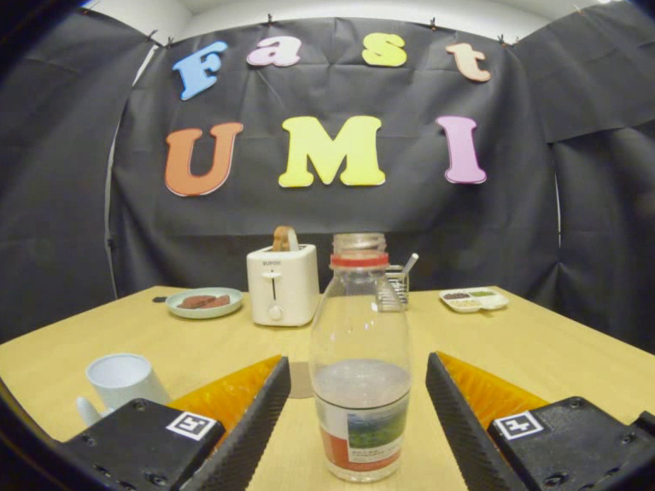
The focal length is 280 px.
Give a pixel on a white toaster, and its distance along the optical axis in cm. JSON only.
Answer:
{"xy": [283, 284], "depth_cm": 51.6}

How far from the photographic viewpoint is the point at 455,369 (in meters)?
0.112

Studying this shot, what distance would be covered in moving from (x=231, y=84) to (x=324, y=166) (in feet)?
1.993

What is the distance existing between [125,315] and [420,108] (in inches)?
46.21

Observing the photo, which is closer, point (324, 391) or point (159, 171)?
point (324, 391)

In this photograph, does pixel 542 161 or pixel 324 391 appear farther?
pixel 542 161

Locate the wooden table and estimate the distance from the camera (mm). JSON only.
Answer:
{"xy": [555, 353], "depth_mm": 288}

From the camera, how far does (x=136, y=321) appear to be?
48.5 cm

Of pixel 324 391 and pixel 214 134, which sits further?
pixel 214 134

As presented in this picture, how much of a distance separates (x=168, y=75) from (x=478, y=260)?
1.630m

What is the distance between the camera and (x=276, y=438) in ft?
0.663

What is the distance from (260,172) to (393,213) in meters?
0.463

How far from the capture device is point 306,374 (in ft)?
1.083

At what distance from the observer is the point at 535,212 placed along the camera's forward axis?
2.712 ft

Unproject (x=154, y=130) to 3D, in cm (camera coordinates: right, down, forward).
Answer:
(-74.8, -55.5, 92.0)

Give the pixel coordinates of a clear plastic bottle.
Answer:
(360, 361)

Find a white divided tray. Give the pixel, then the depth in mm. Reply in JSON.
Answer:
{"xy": [473, 299], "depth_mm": 582}

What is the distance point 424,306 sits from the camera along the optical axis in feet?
1.971

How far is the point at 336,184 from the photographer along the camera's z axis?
2.875 ft

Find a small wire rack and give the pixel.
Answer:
[398, 286]

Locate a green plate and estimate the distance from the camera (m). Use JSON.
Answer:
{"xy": [205, 313], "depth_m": 0.542}

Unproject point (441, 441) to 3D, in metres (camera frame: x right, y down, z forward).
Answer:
(0.098, 0.209, 0.180)

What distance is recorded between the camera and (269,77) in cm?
90.2
